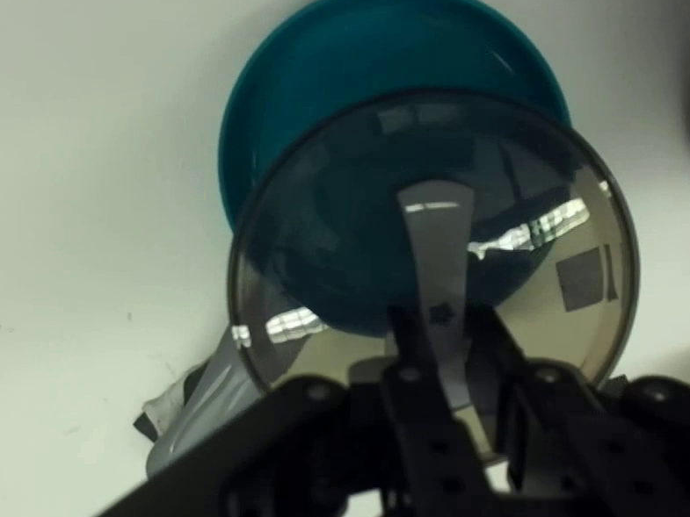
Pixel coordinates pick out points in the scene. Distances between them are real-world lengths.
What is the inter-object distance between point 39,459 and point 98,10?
0.194 metres

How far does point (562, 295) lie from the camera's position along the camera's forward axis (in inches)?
7.06

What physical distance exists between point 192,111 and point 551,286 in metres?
0.140

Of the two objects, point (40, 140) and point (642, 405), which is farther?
point (40, 140)

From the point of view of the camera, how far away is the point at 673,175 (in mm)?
223

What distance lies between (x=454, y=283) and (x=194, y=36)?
13.3 centimetres

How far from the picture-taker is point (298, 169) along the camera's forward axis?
0.566 ft

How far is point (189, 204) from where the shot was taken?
0.245 metres

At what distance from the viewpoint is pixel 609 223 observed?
0.175 metres

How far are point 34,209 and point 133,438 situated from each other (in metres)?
0.105

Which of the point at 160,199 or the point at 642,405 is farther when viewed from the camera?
the point at 160,199

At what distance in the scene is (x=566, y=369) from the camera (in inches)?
5.19

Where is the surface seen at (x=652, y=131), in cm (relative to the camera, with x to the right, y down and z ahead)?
(10.2, -4.2, 22.0)

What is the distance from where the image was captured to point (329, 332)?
0.601 ft

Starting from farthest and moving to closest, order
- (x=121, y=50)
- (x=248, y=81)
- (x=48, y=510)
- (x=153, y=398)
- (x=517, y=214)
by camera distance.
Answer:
(x=48, y=510), (x=153, y=398), (x=121, y=50), (x=248, y=81), (x=517, y=214)

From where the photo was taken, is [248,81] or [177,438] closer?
[248,81]

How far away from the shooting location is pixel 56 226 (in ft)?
0.832

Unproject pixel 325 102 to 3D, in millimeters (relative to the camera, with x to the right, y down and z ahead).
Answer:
(-7, -55, 225)

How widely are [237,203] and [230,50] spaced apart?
0.055 meters

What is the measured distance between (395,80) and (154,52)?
0.288 feet

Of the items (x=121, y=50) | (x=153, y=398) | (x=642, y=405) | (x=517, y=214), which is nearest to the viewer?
(x=642, y=405)

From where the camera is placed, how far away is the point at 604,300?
0.589 ft

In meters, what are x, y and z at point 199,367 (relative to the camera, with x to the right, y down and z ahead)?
(-0.060, 0.045, 0.261)
